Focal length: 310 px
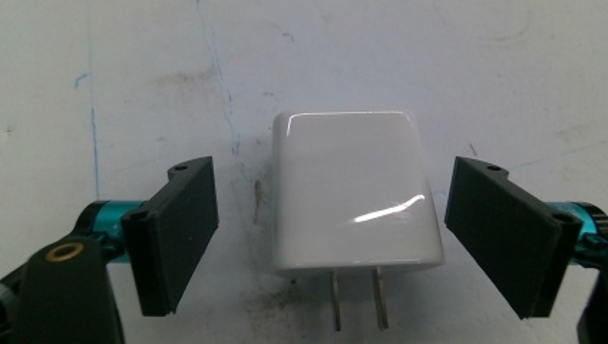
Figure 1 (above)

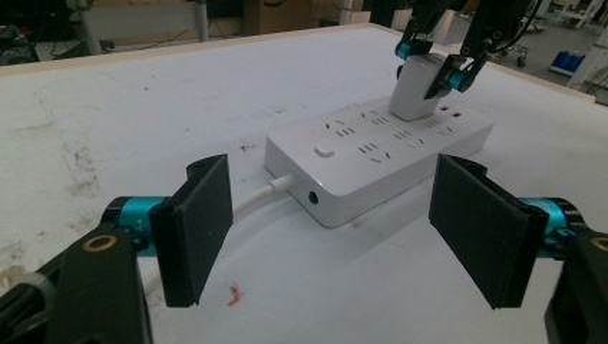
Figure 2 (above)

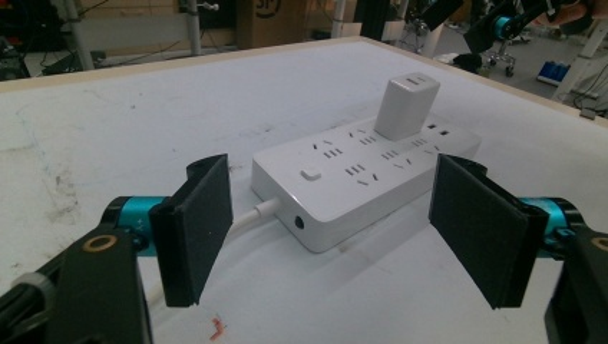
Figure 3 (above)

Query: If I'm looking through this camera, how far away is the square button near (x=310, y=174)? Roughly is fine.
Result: about 9 in
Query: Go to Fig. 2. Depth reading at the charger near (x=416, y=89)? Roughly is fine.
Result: about 11 in
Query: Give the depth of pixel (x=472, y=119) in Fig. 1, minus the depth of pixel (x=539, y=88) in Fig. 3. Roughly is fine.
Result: -104 in
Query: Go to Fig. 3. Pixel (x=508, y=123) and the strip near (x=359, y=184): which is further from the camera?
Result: pixel (x=508, y=123)
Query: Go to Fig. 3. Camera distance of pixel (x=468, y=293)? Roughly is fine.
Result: about 8 in
